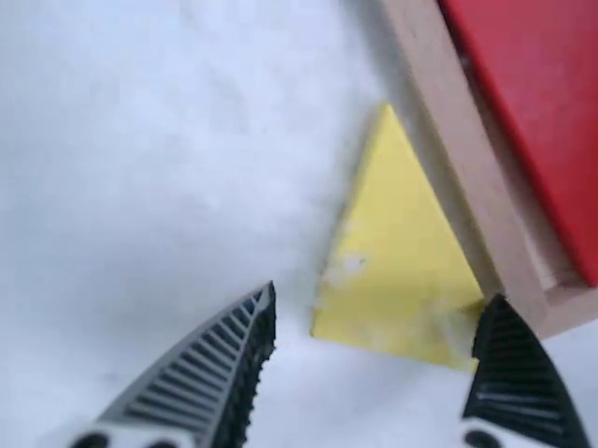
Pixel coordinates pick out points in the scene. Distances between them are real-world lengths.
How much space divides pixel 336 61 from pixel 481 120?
0.04m

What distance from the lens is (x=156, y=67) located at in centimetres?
10.9

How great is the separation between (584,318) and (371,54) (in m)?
0.11

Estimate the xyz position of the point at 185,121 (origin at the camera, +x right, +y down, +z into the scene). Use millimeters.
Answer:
(-31, -28, 114)

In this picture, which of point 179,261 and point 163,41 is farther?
point 179,261

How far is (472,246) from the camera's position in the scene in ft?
0.43

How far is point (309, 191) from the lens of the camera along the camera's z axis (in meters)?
0.12

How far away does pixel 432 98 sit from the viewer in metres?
0.11

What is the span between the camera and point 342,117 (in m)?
0.11

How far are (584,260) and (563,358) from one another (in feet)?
0.13

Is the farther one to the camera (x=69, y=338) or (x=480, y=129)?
(x=69, y=338)

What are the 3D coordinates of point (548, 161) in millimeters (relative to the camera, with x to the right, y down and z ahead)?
(69, -18, 117)

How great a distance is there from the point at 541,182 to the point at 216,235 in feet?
0.31

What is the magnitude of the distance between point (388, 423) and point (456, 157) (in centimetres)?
10.0

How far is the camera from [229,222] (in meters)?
0.12

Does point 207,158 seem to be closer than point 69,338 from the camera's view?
Yes

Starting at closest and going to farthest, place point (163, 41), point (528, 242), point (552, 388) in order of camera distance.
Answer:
1. point (552, 388)
2. point (163, 41)
3. point (528, 242)

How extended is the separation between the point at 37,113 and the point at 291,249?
0.259 feet

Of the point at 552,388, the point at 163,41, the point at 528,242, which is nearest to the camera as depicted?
the point at 552,388

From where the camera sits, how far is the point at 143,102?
0.11m

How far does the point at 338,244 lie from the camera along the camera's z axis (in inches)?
5.08

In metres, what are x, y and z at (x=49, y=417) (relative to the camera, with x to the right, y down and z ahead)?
(-0.090, 0.070, 0.153)

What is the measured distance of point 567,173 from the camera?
11.9 cm
